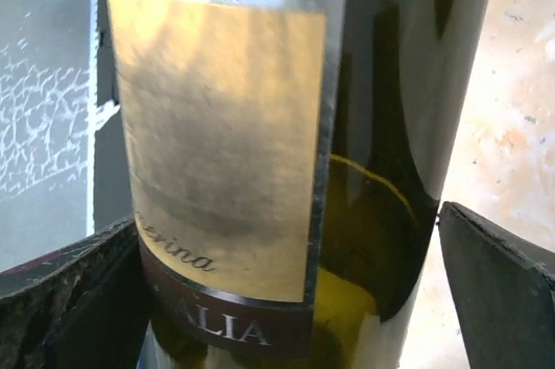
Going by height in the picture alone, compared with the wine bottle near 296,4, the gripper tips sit lower.
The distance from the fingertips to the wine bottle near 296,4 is 0.098 metres.
